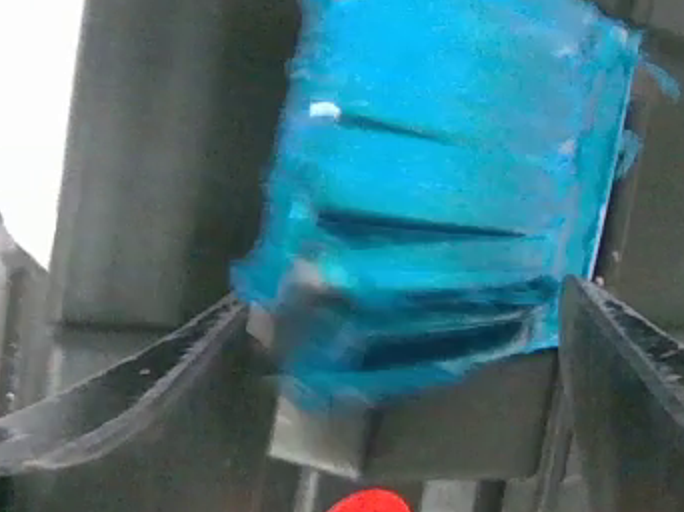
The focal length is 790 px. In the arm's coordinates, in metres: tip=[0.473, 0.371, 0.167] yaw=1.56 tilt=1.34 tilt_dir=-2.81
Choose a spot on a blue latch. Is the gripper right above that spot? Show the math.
Blue latch: at (445, 183)
Spot straight below the gripper: (416, 296)
Gap right in the picture ≈ 0.008 m
Gap up in the picture ≈ 0.020 m
Picture right, in the arm's axes = (cos(yaw), sin(yaw)) = (cos(1.56), sin(1.56)) = (0.011, 1.000)
Picture up, in the arm's axes = (-sin(yaw), cos(yaw)) = (-1.000, 0.011)
Move = gap right × picture right + gap up × picture up = 0.008 × (0.011, 1.000) + 0.020 × (-1.000, 0.011) = (-0.020, 0.008) m
Target = tip + move = (0.473, 0.371) + (-0.020, 0.008) = (0.453, 0.379) m
Distance to move = √((-0.020)² + 0.008²) = 0.022 m
Lined up (within 0.02 m)? 0.022 ≥ 0.02, so no
